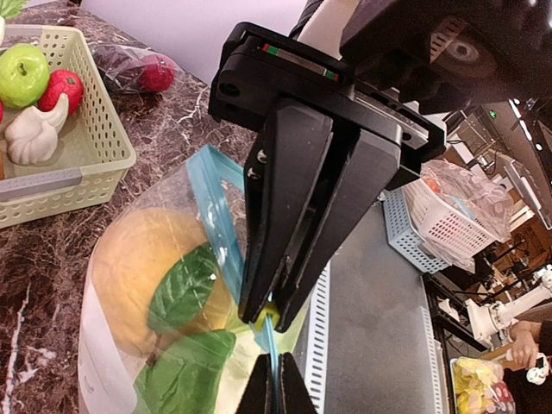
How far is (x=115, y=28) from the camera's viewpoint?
0.547 meters

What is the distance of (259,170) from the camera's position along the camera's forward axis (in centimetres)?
12.6

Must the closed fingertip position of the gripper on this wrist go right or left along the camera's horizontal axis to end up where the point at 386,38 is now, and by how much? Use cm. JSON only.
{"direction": "right", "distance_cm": 2.2}

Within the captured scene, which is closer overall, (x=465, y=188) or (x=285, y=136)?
(x=285, y=136)

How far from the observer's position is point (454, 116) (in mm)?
636

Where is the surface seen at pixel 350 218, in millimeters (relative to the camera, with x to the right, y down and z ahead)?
(28, 4, 100)

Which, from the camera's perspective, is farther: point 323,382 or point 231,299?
point 323,382

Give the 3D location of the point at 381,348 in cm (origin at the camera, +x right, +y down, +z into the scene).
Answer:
(20.1, 24.8, 46.0)

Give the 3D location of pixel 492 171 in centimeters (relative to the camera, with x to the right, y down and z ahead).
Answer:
(61.6, -10.2, 64.8)

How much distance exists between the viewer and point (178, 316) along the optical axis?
106mm

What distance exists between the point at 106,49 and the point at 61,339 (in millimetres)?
413

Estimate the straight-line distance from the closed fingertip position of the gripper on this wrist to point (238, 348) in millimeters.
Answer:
20

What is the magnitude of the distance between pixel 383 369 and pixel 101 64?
677 mm

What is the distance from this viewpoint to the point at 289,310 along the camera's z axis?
0.102 m

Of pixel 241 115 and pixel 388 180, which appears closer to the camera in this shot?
pixel 388 180

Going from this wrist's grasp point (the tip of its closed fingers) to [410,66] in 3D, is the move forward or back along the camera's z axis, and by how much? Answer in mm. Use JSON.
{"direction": "back", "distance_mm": 35}

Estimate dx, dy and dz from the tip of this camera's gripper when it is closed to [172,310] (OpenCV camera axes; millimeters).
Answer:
(-39, -14, 13)

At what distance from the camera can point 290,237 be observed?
0.321 feet

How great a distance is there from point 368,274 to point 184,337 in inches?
20.85

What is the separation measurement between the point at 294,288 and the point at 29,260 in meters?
0.270

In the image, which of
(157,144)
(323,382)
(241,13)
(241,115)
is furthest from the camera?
(241,13)

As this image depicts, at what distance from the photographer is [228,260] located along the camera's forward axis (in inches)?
4.36

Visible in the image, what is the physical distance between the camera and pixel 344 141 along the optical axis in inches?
4.18

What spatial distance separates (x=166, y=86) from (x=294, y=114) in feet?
1.536

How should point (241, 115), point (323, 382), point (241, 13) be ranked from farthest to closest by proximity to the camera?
point (241, 13) → point (323, 382) → point (241, 115)

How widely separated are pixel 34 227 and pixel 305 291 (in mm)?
291

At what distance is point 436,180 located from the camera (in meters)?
0.699
